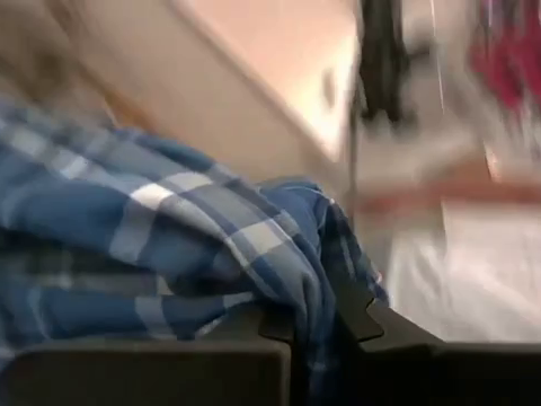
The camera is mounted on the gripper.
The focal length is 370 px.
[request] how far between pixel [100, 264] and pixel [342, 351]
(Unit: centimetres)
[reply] 7.7 centimetres
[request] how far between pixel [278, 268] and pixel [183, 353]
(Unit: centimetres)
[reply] 4.6 centimetres
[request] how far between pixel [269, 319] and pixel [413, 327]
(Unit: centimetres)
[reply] 2.5 centimetres
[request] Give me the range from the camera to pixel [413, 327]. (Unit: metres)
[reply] 0.063 metres
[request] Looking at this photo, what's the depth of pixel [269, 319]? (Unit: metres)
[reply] 0.065 metres
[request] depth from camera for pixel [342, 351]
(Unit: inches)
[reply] 2.6 inches
